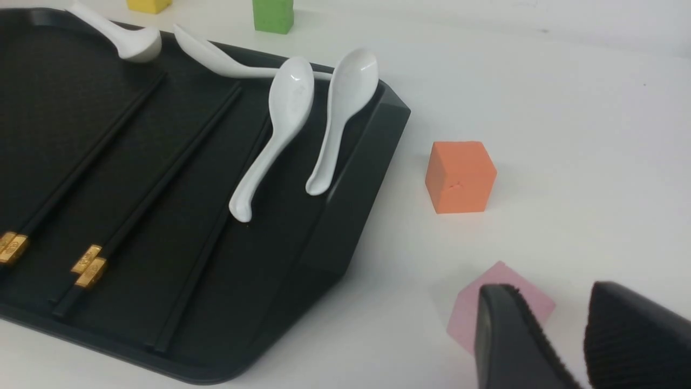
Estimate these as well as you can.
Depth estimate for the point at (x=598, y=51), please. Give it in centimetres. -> roughly 53.6 centimetres
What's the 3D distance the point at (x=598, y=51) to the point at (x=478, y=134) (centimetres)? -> roughly 22.8 centimetres
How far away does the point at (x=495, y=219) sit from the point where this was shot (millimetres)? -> roughly 338 millimetres
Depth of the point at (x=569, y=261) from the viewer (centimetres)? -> roughly 31.0 centimetres
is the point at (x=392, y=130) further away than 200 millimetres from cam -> yes
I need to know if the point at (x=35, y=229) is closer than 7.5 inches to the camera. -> no
